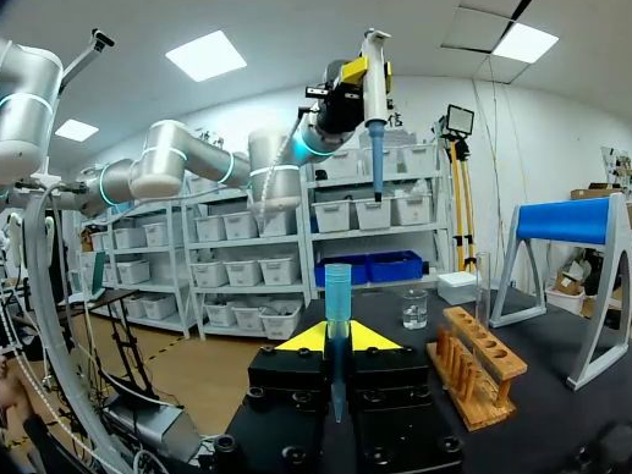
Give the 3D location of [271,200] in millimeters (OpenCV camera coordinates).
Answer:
(-84, -68, 485)

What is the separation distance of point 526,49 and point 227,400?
3.89 metres

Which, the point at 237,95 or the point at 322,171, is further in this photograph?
the point at 237,95

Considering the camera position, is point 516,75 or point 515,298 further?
point 516,75

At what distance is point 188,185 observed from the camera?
2283 mm

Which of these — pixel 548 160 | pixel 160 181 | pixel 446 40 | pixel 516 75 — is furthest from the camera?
pixel 548 160

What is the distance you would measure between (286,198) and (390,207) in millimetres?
1596

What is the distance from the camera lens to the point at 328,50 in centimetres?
196.3

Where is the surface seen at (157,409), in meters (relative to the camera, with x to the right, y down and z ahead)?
(-0.665, 0.697, 0.718)

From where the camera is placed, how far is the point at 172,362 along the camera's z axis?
1777mm

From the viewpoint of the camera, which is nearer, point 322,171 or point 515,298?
point 515,298

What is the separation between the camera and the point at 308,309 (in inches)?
31.89

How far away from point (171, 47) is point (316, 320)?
239.9cm

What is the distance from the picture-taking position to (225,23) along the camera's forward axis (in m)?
1.41

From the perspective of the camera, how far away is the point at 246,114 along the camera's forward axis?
267.9cm

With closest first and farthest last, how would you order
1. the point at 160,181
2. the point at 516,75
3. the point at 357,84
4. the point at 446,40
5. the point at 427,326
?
1. the point at 357,84
2. the point at 160,181
3. the point at 427,326
4. the point at 446,40
5. the point at 516,75

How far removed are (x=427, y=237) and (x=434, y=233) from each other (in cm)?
8.7

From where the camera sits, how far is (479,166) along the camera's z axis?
2.27 metres

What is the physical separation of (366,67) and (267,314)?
6.972 ft

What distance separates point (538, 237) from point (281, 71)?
269.5cm

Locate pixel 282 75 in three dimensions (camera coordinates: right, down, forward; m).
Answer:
(-0.388, -1.706, 2.334)

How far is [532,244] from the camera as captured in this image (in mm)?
422

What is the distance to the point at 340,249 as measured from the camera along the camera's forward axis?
257.0cm
